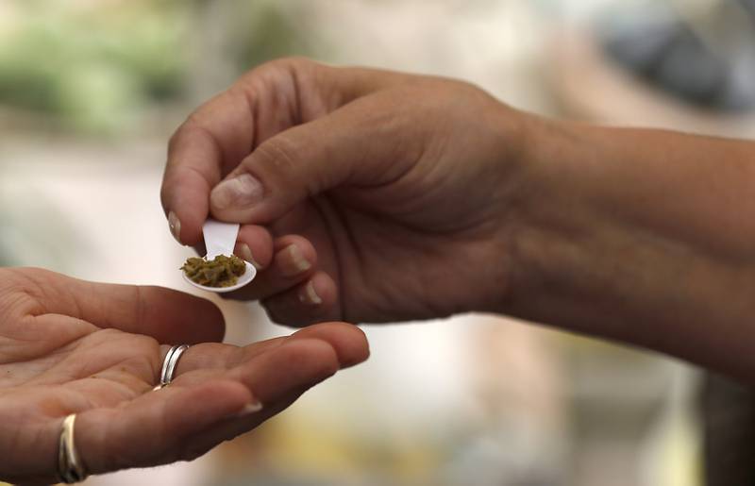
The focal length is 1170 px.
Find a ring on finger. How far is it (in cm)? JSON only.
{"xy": [170, 365], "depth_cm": 41.9}
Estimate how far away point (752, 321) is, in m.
0.522
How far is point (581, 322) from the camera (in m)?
0.553
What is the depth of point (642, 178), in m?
0.533
